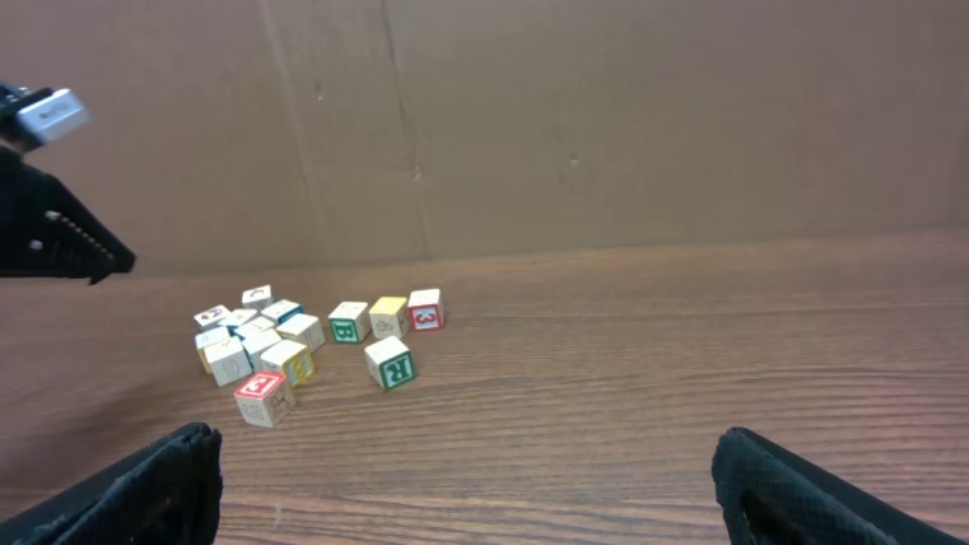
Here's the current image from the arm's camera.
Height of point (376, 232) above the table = 4.2 centimetres
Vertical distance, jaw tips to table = 18.5 centimetres
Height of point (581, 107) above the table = 17.2 centimetres
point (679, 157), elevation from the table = 10.6 centimetres
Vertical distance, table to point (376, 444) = 0.0 centimetres
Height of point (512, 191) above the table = 8.3 centimetres
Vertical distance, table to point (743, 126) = 13.3 centimetres
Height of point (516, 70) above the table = 22.0 centimetres
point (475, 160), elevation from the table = 12.4 centimetres
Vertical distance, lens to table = 25.7 centimetres
